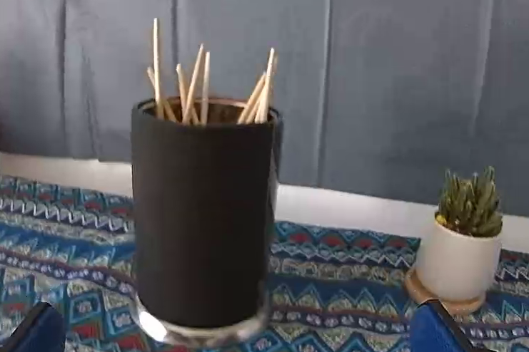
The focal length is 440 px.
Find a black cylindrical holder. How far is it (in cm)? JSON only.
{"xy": [203, 181], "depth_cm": 27.2}
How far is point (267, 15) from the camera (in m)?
0.536
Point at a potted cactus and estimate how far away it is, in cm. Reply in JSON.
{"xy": [456, 261], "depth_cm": 33.4}
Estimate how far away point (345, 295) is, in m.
0.374
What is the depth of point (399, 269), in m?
0.418
